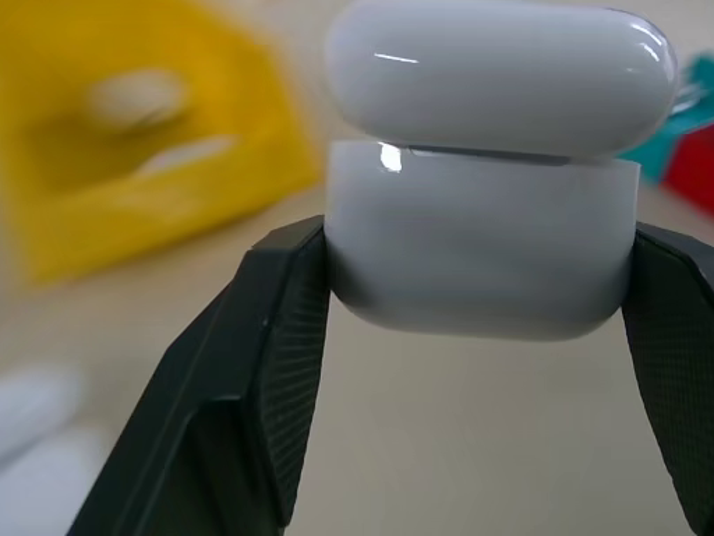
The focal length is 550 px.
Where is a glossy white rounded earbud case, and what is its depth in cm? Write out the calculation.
Pixel: (483, 222)
Opposite edges: (482, 334), (506, 1)
Apparent span = sqrt((506 - 482)^2 + (334 - 1)^2) = 334 px
Real span: about 5.1 cm
Depth = focal length * real span / apparent span = 550 * 5.1 / 334 = 8.4 cm
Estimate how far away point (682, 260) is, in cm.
7.6
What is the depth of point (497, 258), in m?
0.085
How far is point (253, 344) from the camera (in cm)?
6.3
